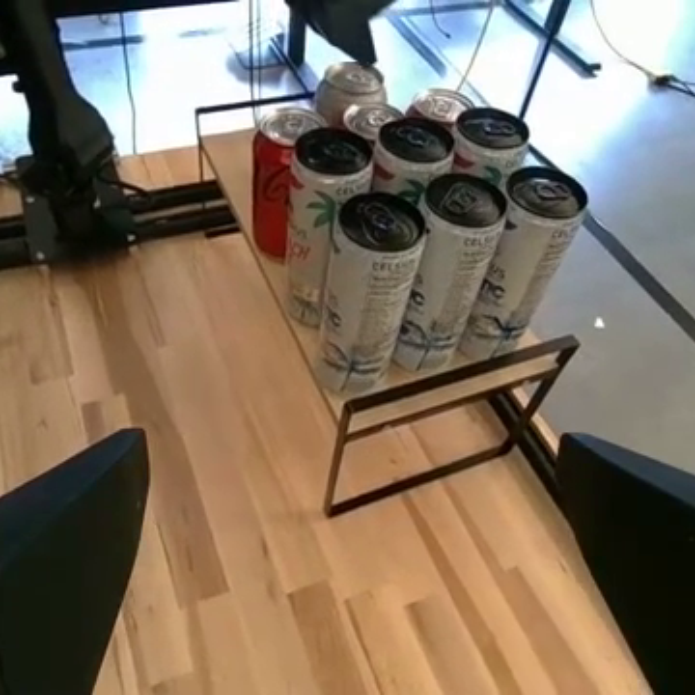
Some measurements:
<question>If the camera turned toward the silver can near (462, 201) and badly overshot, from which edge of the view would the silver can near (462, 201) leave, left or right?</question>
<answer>Left.</answer>
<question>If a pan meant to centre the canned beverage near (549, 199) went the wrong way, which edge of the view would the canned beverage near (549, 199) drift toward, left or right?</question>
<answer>Right.</answer>
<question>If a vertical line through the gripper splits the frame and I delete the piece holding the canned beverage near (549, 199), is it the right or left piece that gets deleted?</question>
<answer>Right.</answer>
